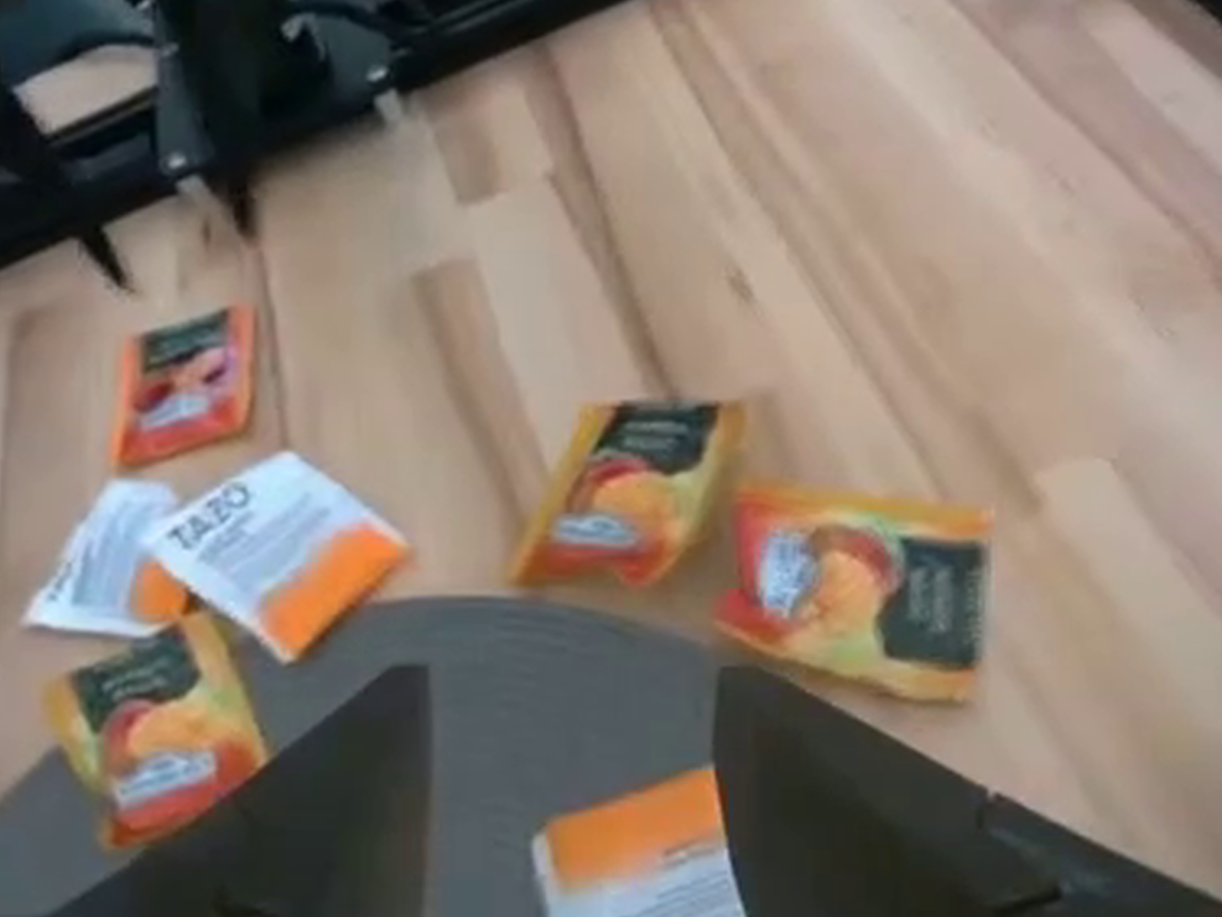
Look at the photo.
If a robot told to pick up whichever of the mango sachet at (859, 593) or the orange tea sachet at (635, 479) is on the right grabbed the wrong one, which did it grab?

the orange tea sachet

Suppose the robot picks up the orange tea sachet at (635, 479), then the mango sachet at (859, 593). Which way does its hand move between the picks, right or left?

right

